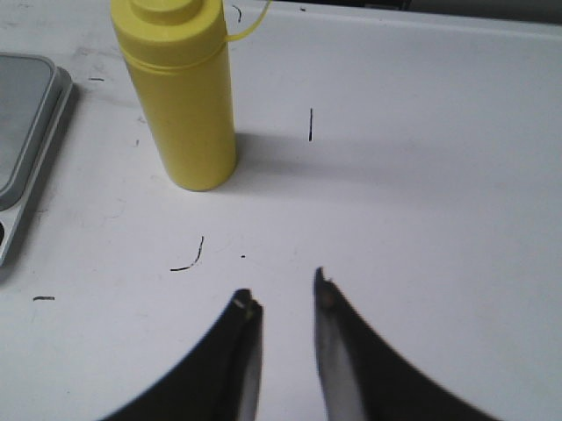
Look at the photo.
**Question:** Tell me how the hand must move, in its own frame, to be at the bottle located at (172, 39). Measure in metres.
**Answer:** 0.059 m to the left, then 0.070 m up, then 0.141 m forward

